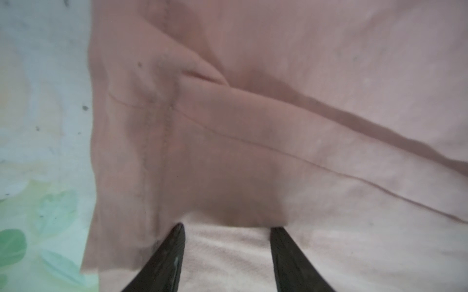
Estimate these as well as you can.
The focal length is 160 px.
Where's the garment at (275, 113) relative to the claw, left or right?
Right
Report the distance the garment lies ahead of the fingertips along the gripper's heading. Measure in meters.
About 0.008 meters
